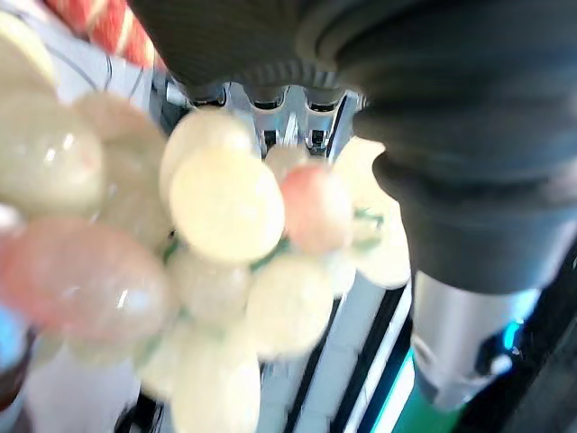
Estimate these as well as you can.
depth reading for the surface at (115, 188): 8.5 cm.
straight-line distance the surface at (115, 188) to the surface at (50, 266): 2.7 cm.
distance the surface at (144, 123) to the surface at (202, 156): 2.8 cm.
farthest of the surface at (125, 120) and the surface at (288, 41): The surface at (125, 120).
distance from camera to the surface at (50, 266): 7.5 cm.
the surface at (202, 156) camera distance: 8.1 cm.
